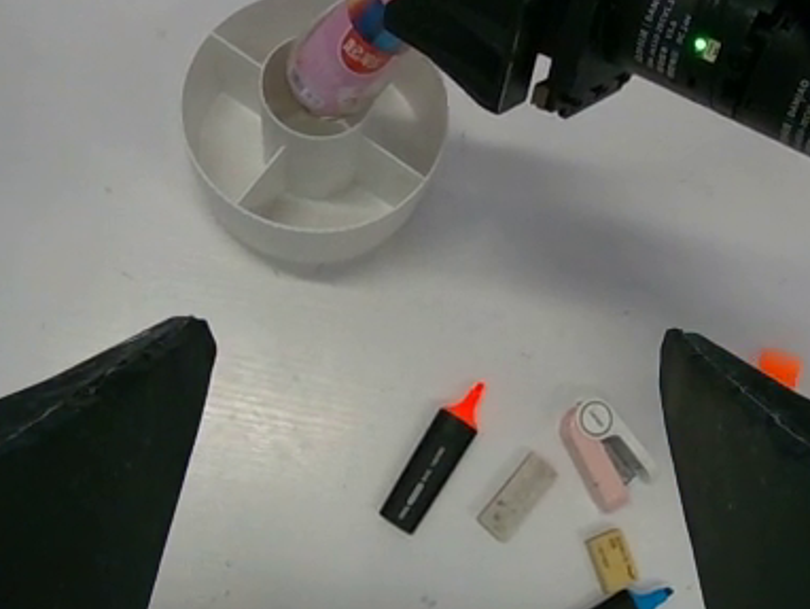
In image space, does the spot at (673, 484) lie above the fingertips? No.
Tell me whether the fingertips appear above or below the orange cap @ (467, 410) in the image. Above.
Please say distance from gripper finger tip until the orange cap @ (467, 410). About 14.9in.
